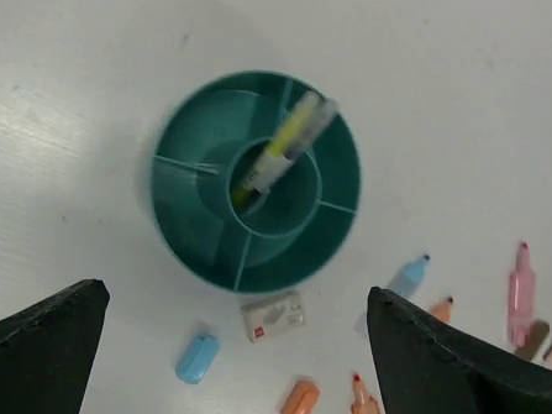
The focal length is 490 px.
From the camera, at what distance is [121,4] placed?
1.229 ft

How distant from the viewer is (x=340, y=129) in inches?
13.69

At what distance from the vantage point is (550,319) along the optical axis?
55.5 centimetres

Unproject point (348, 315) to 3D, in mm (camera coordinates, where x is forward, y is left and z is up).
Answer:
(465, -70, -105)

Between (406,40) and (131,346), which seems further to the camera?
(406,40)

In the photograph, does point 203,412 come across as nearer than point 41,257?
No

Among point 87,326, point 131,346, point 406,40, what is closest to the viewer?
point 87,326

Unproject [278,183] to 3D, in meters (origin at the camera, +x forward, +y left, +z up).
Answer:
(0.364, -0.002, 0.017)

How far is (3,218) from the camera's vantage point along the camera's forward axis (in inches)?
14.05

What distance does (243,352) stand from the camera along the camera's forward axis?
1.417ft

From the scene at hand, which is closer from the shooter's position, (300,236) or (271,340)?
(300,236)

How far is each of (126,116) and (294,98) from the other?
0.137 metres

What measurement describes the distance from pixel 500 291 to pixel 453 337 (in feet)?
1.561

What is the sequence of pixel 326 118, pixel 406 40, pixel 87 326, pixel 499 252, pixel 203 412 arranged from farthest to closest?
pixel 499 252 > pixel 406 40 > pixel 203 412 > pixel 326 118 > pixel 87 326

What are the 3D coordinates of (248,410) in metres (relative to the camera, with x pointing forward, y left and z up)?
(0.438, 0.025, -0.190)

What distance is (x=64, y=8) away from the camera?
0.361m

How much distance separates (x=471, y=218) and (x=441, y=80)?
140 mm

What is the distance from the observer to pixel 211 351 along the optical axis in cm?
40.9

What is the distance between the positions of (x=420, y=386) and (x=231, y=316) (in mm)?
336

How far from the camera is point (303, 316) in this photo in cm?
43.5

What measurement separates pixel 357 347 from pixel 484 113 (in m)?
0.265

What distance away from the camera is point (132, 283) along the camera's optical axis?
0.393 metres

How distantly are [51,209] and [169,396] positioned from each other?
0.188 meters
